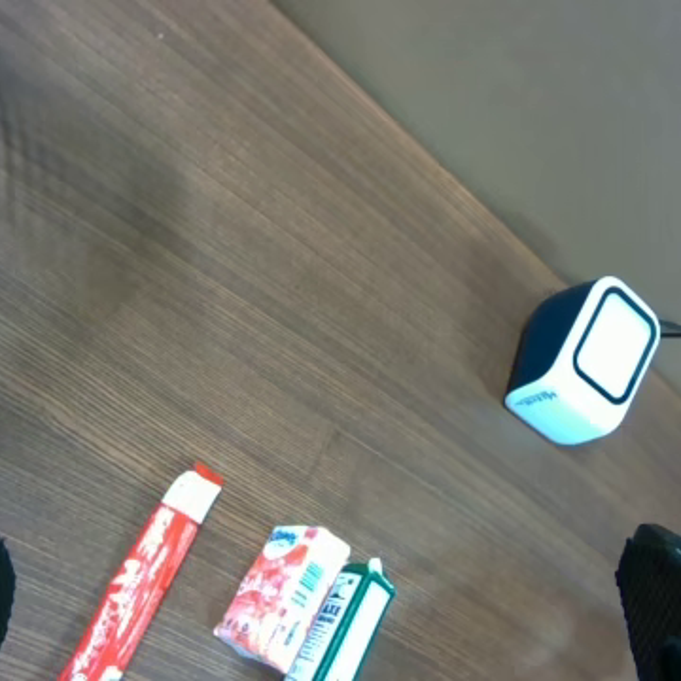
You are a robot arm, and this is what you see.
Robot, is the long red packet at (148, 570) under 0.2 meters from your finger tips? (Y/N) N
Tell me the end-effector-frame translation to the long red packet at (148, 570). left 0.092 meters / down 0.185 meters / forward 0.172 meters
